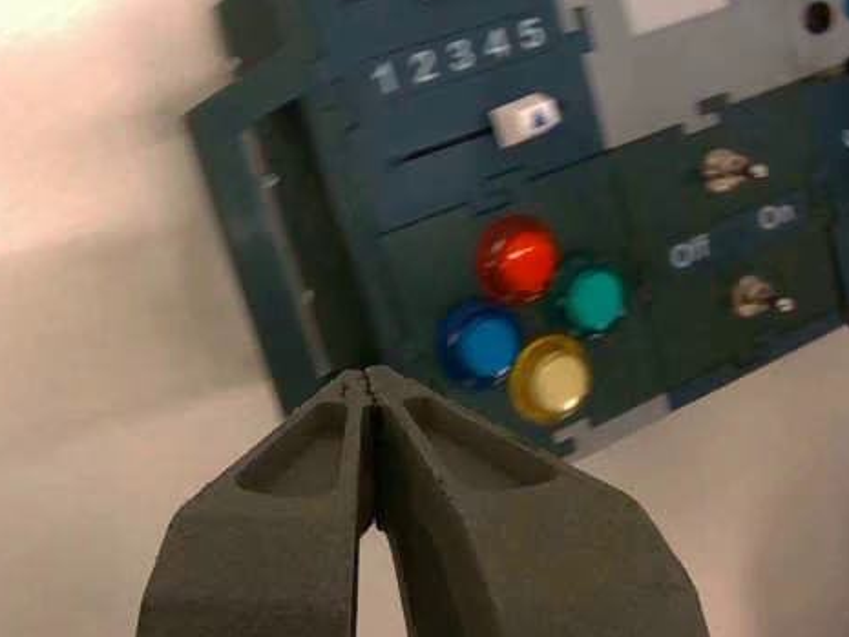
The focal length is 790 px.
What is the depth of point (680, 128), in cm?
30.4
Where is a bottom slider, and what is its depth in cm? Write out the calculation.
Position in the image: (524, 121)
Endpoints: (494, 131), (558, 105)
Size in the image = √((558 − 494)² + (131 − 105)²) = 69 px
Real size ≈ 2.3 cm
Distance = focal length × real size ÷ size in the image = 790 × 2.3 ÷ 69 = 26.3 cm
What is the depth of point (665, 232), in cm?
30.6
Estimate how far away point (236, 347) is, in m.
0.344
